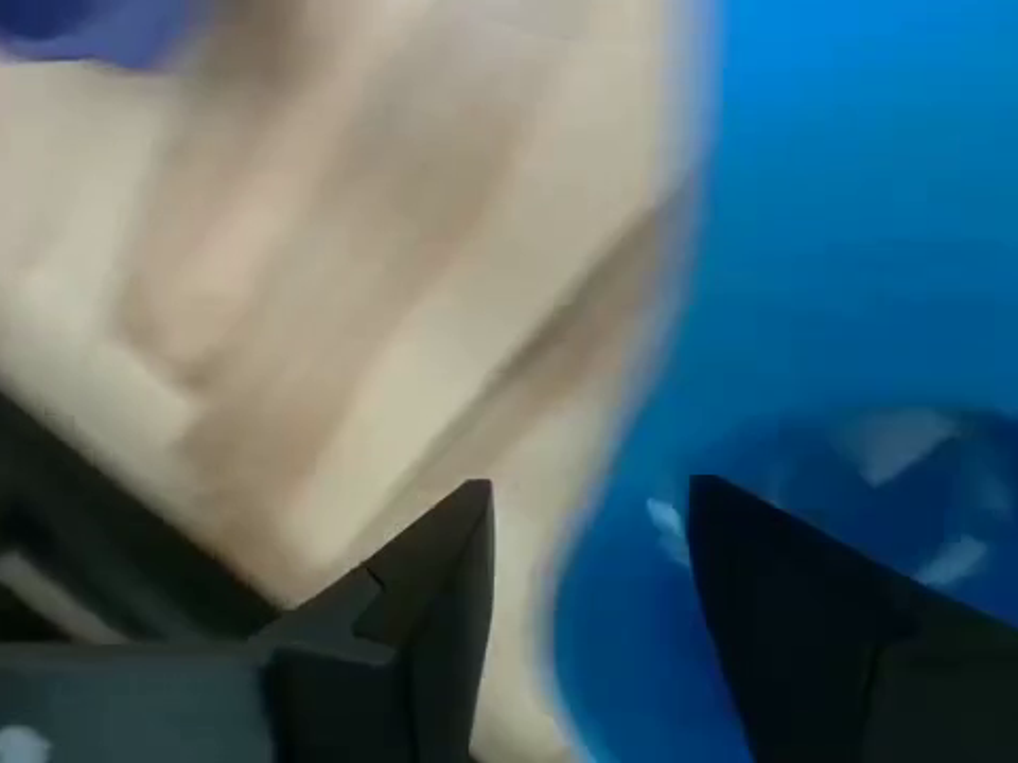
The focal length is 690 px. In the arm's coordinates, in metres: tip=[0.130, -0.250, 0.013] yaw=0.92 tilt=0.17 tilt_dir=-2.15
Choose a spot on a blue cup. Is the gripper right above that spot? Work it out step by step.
Blue cup: at (902, 318)
Going straight down, the gripper lands at: (600, 439)
Error right in the image ≈ 0.051 m
Error up in the image ≈ 0.026 m
Image right, in the arm's axes = (cos(yaw), sin(yaw)) = (cos(0.92), sin(0.92)) = (0.606, 0.796)
Image up, in the arm's axes = (-sin(yaw), cos(yaw)) = (-0.796, 0.606)
Move = error right × image right + error up × image up = 0.051 × (0.606, 0.796) + 0.026 × (-0.796, 0.606) = (0.010, 0.056) m
New position = tip + move = (0.130, -0.250) + (0.010, 0.056) = (0.140, -0.194) m
Length of the move = √(0.010² + 0.056²) = 0.057 m
Lined up (within 0.02 m)? 0.057 ≥ 0.02, so no
